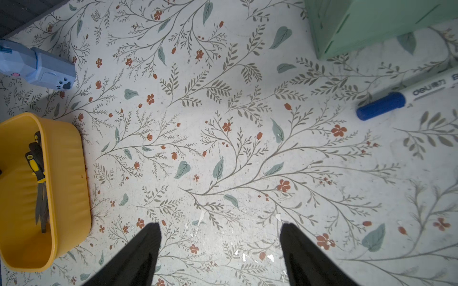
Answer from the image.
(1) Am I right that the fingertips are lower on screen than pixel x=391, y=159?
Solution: yes
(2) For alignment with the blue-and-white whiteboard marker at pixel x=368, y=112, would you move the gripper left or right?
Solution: right
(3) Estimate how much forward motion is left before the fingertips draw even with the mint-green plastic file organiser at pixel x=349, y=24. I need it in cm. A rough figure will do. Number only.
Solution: 11
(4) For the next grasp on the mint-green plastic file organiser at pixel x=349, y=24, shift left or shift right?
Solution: right
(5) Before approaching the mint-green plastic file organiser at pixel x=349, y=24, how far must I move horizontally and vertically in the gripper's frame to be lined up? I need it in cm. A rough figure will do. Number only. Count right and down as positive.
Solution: 11, -11
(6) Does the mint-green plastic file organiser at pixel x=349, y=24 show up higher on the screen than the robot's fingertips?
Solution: yes
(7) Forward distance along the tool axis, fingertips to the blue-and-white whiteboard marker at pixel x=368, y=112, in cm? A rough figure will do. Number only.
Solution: 11
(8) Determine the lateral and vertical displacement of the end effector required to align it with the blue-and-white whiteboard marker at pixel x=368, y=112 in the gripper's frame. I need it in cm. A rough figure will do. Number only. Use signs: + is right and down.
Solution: 16, -3
